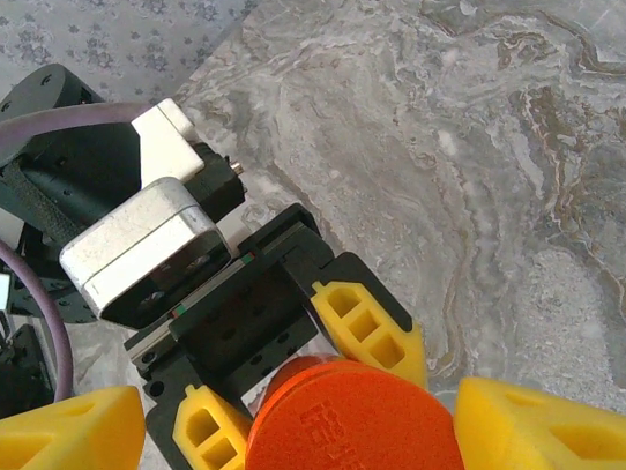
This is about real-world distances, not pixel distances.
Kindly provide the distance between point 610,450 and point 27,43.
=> Approx. 74.4 cm.
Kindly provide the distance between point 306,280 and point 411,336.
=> Approx. 4.4 cm.
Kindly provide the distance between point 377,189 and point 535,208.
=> Approx. 13.8 cm.
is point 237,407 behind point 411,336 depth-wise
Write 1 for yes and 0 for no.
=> 1
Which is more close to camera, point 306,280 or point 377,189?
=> Point 306,280.
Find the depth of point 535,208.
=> Approx. 36.1 cm.
